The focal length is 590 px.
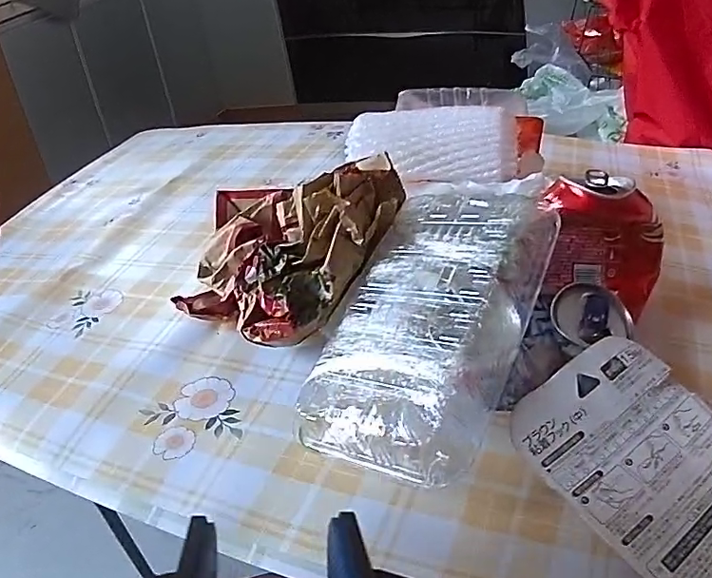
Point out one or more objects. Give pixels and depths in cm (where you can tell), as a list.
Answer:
- white foam tray [432, 144]: 41.7 cm
- crushed red can [604, 239]: 35.3 cm
- white printed pack [661, 495]: 23.7 cm
- clear plastic container [413, 343]
- crumpled brown wrapper [299, 248]: 36.0 cm

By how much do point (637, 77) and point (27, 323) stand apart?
2.394 feet

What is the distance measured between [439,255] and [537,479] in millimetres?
132

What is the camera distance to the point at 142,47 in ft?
5.913

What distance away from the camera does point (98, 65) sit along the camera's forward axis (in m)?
1.621

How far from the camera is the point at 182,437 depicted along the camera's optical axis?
12.93 inches

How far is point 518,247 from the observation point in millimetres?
311

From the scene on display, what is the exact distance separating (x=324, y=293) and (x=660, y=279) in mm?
267

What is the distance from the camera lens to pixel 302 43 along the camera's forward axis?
211.5 centimetres

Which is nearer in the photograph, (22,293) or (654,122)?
(22,293)

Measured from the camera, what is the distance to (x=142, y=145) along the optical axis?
825 millimetres

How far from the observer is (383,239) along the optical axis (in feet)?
1.161

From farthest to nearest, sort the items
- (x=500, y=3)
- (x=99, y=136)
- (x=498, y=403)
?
(x=500, y=3)
(x=99, y=136)
(x=498, y=403)

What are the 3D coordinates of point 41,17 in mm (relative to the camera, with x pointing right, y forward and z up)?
(-839, 1363, 815)

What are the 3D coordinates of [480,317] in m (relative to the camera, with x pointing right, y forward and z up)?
(0.064, 0.296, -0.013)

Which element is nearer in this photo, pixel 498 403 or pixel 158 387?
pixel 498 403

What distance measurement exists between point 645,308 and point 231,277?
0.297 meters

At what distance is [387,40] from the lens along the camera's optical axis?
202.1cm
